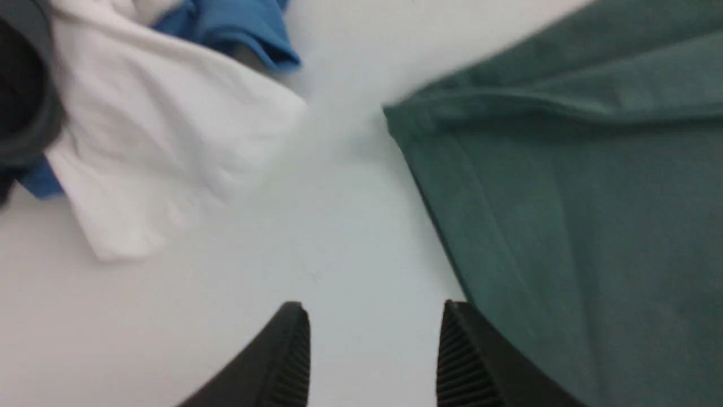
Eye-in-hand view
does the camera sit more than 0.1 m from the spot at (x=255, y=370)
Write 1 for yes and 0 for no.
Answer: 0
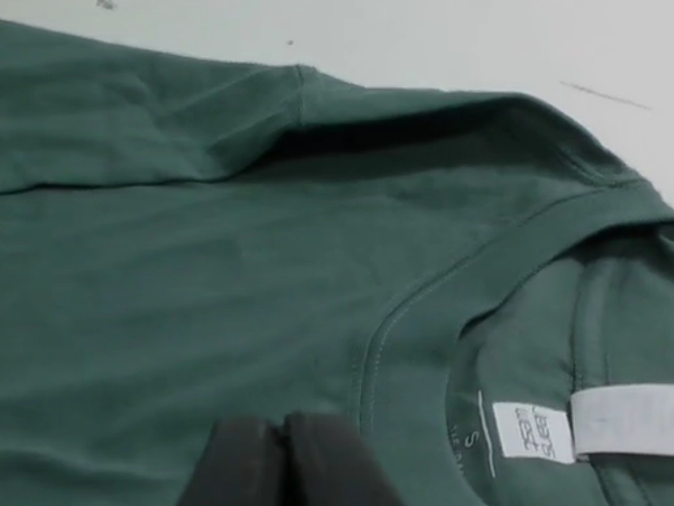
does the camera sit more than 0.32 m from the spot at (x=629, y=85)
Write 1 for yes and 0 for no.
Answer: 1
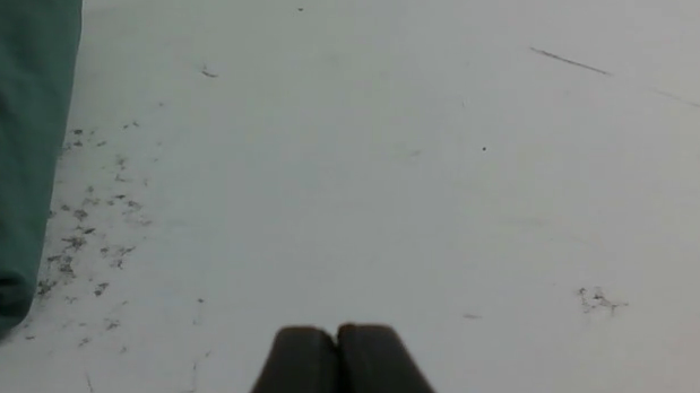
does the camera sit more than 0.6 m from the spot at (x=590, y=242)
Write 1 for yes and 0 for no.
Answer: 0
